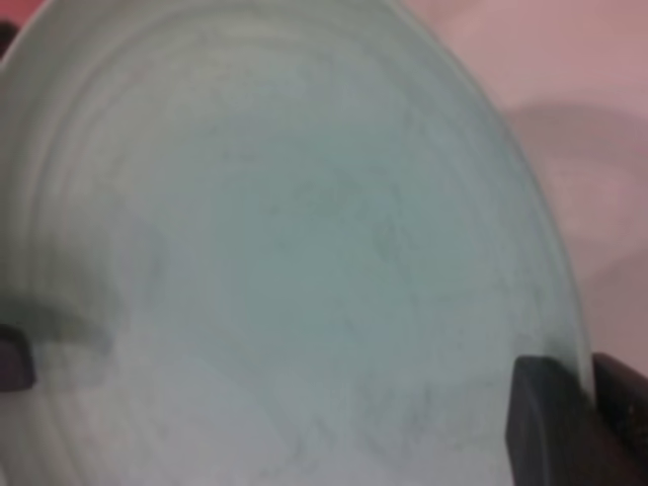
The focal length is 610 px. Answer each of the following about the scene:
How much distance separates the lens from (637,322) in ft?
0.705

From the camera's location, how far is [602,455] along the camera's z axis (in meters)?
0.089

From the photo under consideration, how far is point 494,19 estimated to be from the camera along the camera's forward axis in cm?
27.8

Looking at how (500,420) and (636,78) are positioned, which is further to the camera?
(636,78)

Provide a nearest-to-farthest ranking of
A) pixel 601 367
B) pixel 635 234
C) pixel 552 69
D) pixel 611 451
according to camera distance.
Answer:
pixel 611 451 < pixel 601 367 < pixel 635 234 < pixel 552 69

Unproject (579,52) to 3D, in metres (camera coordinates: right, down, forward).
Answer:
(0.104, -0.078, 0.247)

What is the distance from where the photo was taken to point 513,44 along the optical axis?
0.269 meters

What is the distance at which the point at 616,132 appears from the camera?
0.230 meters

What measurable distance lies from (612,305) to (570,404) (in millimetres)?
134

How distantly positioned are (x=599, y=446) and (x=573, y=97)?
7.34 inches

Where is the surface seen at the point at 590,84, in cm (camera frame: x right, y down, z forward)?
(10.5, -6.4, 24.1)

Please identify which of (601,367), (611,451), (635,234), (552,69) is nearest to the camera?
(611,451)

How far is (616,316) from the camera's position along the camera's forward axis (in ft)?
0.719

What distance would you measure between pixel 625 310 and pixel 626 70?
0.089 m

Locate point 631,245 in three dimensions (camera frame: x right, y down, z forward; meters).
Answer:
(0.110, -0.001, 0.219)

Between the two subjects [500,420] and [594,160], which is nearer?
[500,420]

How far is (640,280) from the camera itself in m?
0.216

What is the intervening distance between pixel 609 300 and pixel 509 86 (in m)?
0.101

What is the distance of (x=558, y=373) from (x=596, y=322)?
122 millimetres

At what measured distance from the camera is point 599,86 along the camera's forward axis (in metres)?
0.238

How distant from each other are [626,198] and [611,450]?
0.156 metres

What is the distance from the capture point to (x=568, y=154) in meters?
0.241
